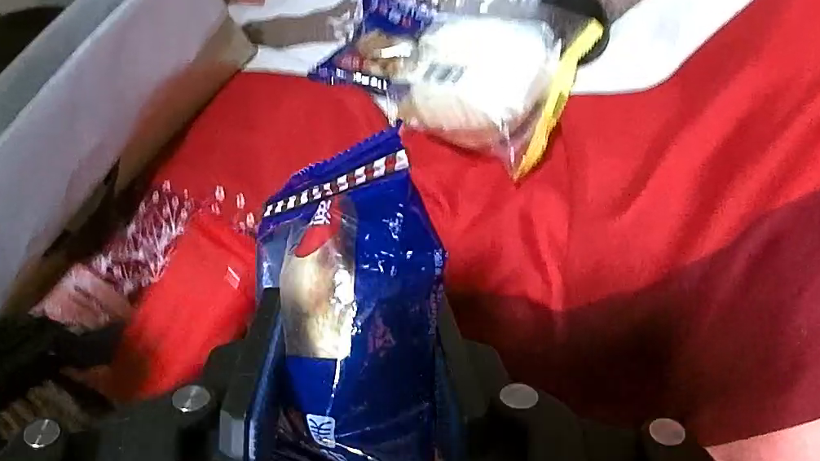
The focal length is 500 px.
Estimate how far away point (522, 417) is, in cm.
6.9
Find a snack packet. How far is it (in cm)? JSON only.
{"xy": [352, 254], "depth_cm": 10.4}
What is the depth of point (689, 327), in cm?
12.7
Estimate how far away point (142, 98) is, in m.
0.27
